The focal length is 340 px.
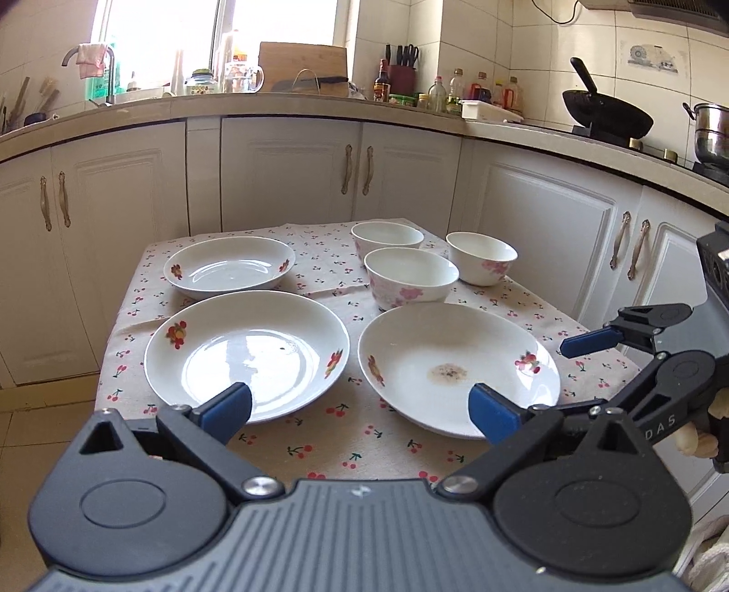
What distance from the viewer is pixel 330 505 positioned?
54 millimetres

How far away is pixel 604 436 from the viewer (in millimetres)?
74

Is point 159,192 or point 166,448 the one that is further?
point 159,192

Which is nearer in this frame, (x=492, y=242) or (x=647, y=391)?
(x=647, y=391)

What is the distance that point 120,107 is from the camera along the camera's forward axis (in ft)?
1.68

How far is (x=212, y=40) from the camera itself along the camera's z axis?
93.9 cm

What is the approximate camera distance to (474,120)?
88.4 cm

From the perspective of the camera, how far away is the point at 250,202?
828 mm

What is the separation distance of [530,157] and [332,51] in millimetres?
897

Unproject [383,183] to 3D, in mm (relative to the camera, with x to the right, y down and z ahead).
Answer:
(67, -371, 975)

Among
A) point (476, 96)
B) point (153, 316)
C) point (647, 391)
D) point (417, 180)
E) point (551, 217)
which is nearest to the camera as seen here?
point (647, 391)

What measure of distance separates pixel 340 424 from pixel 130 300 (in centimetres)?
33.3

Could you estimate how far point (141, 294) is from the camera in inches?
15.48

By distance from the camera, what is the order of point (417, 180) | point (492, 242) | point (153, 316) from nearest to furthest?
point (153, 316), point (492, 242), point (417, 180)

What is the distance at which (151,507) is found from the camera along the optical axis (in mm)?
46

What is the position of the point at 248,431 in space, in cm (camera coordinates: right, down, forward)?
(-8.4, 9.3, 23.4)

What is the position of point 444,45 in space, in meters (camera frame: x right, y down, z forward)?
(0.336, -1.053, 1.039)

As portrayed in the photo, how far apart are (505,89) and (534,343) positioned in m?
1.39

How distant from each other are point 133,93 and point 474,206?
132.1 centimetres

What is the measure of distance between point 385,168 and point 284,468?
91.5 cm

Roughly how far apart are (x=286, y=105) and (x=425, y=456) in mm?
791

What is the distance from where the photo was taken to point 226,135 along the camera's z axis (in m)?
0.71

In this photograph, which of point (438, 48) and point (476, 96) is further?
point (476, 96)
